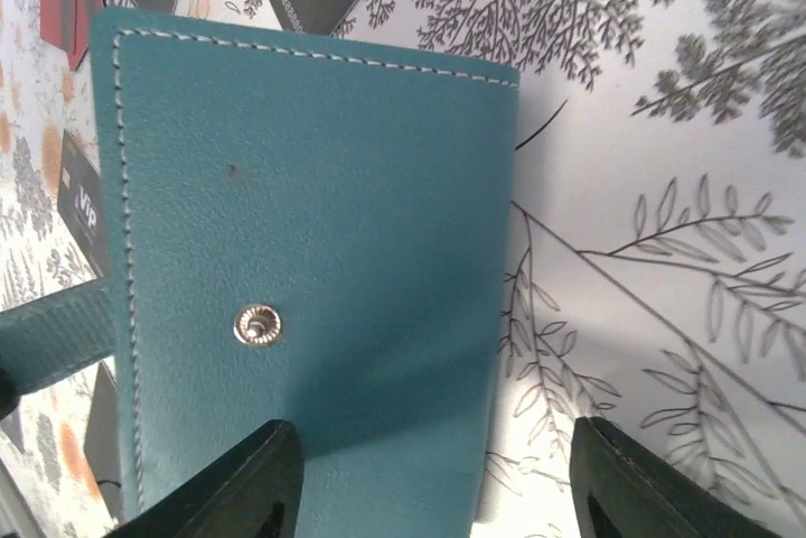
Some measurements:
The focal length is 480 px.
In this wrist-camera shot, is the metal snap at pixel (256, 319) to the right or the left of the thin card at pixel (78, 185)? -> Right
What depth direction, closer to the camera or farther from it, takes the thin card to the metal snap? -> Closer
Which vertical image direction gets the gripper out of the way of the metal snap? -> Down
